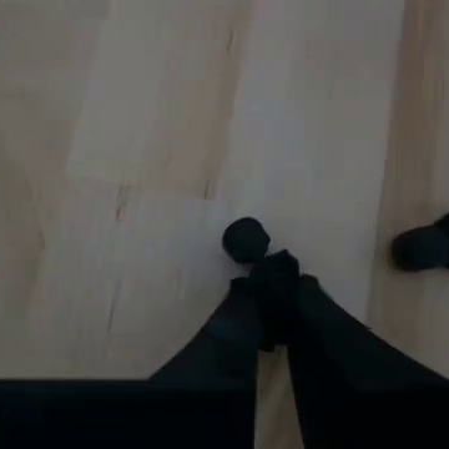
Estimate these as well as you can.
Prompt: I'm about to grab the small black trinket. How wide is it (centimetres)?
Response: 1.2 cm

